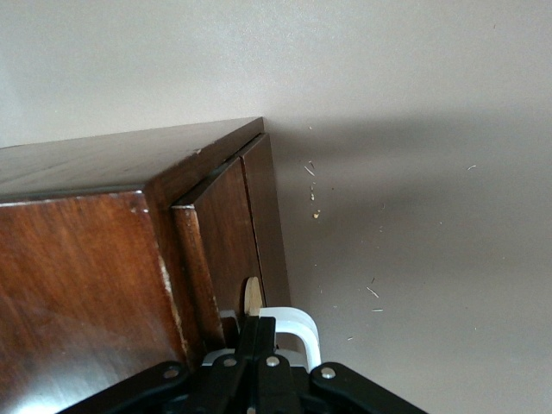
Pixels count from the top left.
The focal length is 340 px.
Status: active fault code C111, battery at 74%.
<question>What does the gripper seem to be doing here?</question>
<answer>It seems to be opening or closing the cabinet by its white handle.</answer>
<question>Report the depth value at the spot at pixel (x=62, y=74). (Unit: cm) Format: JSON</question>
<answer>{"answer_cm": 29.4}</answer>
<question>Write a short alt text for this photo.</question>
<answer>A black gripper reaches toward a white handle on a dark wooden cabinet.</answer>
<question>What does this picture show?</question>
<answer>A glossy reddish-brown wooden cabinet stands by a plain pale surface scattered with small bits of debris, with a black gripper at a white curved handle on its front.</answer>
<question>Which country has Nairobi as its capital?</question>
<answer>Kenya</answer>
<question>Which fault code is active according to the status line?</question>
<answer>The active fault code is C111.</answer>
